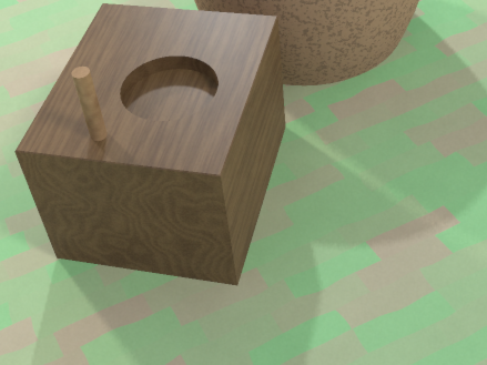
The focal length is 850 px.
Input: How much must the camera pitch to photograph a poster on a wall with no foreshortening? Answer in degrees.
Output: 47 deg
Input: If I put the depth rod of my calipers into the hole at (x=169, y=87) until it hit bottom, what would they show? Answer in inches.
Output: 0.3 in
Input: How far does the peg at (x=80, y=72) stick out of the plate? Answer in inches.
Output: 1.4 in
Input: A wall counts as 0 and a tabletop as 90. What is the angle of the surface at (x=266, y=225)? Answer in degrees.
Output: 90 deg
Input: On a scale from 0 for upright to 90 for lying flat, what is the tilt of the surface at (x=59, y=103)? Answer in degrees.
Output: 90 deg
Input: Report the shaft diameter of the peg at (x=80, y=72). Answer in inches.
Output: 0.3 in
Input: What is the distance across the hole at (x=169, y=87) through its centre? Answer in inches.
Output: 1.7 in
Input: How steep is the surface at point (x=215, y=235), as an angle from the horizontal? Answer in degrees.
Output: 90 deg
